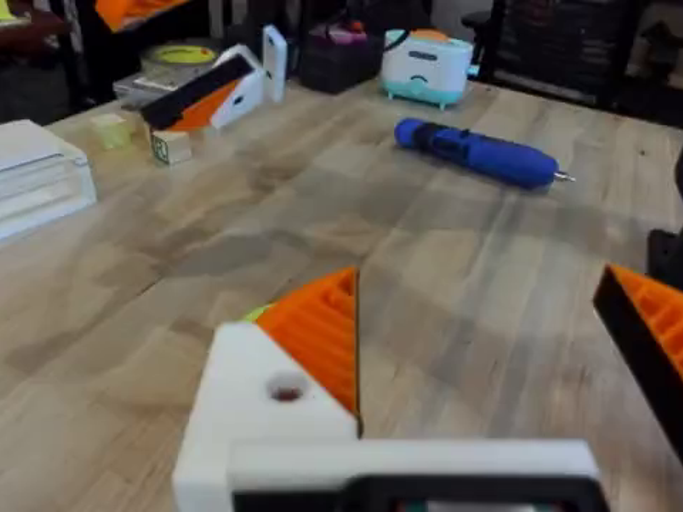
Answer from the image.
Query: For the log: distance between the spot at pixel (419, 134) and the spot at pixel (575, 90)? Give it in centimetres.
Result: 135.0
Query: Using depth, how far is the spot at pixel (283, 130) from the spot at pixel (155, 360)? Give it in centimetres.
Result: 41.6
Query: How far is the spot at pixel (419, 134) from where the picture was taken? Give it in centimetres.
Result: 65.5
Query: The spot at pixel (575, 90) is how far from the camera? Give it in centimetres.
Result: 173.8
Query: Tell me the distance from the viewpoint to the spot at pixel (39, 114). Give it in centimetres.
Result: 262.1
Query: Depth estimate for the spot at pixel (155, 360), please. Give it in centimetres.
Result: 36.4
